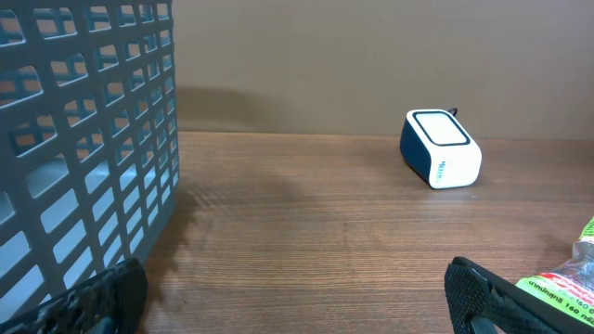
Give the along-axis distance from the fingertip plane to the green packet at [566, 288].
0.133 m
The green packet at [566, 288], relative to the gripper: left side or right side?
right
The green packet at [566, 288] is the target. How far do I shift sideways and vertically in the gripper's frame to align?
right by 0.255 m and down by 0.154 m
